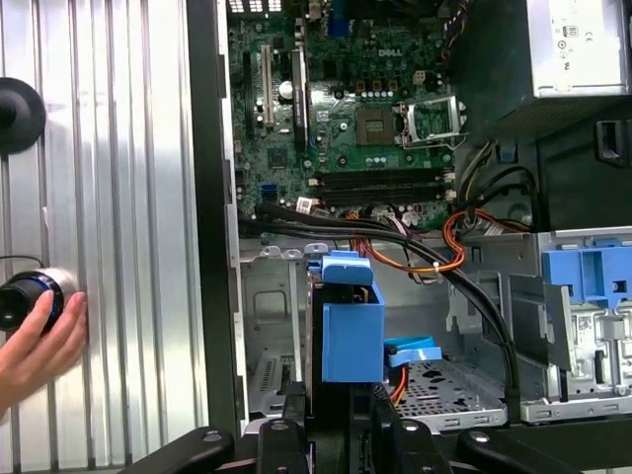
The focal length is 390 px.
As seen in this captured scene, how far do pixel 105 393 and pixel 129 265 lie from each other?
146 mm

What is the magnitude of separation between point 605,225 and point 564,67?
0.148 meters

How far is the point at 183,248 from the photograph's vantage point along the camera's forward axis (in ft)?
1.429

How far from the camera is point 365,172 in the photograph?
429 mm

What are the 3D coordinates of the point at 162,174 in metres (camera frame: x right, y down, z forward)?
(-0.173, -0.075, 0.437)

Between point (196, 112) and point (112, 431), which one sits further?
point (112, 431)

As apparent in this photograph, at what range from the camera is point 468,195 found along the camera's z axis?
0.435 metres

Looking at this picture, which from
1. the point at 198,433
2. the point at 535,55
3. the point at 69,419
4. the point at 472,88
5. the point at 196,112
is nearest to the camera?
the point at 198,433

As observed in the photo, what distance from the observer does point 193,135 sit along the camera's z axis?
0.882 ft

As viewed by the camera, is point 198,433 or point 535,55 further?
point 535,55

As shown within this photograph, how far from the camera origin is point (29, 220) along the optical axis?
431 mm

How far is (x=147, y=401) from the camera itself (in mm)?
435

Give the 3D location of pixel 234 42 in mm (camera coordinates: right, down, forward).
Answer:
(-90, -219, 428)

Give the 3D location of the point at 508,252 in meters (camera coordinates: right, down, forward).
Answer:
(0.167, 0.009, 0.337)

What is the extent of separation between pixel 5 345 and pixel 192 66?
324 mm

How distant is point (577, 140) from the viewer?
0.389 meters

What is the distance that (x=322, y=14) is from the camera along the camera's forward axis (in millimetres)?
423

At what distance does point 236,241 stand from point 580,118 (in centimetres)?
33.6

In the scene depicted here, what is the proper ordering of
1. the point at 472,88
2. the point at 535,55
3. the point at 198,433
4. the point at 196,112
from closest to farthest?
1. the point at 198,433
2. the point at 196,112
3. the point at 535,55
4. the point at 472,88

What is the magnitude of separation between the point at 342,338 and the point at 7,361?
0.400m

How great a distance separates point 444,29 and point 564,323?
1.139 ft

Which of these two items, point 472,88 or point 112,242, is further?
point 112,242

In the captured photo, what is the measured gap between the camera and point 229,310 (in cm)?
26.9
